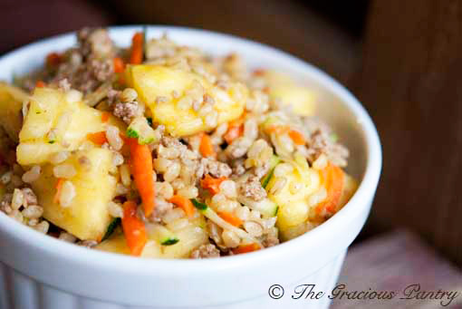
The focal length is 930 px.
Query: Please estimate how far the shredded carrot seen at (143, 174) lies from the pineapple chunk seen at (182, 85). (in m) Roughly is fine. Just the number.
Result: 0.03
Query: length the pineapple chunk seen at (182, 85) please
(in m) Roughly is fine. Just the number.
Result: 0.03
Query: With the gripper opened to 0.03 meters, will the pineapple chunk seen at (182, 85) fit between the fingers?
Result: Yes.
